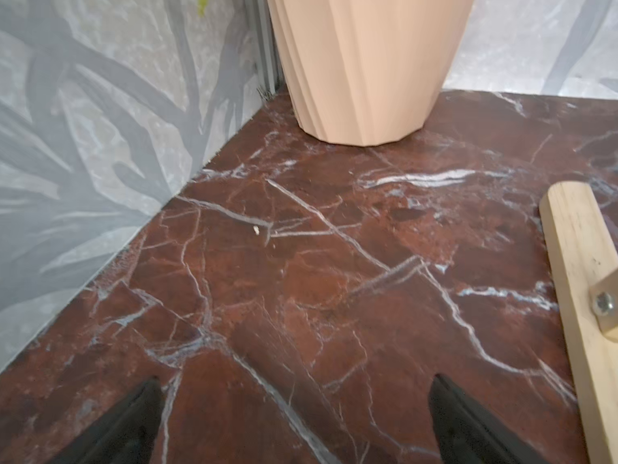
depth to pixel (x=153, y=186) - 12 in.
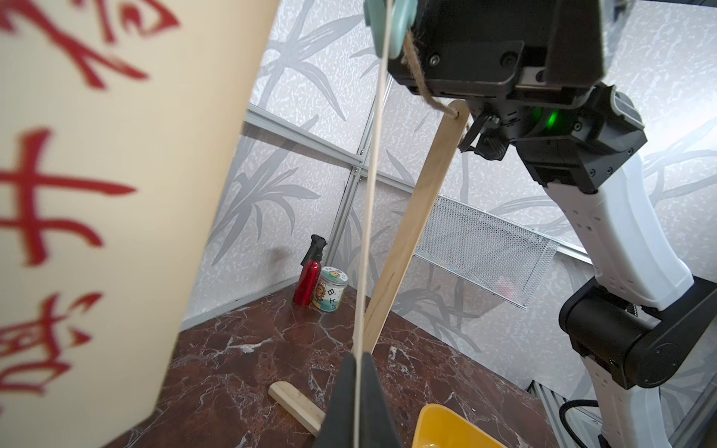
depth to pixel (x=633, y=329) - 11 in.
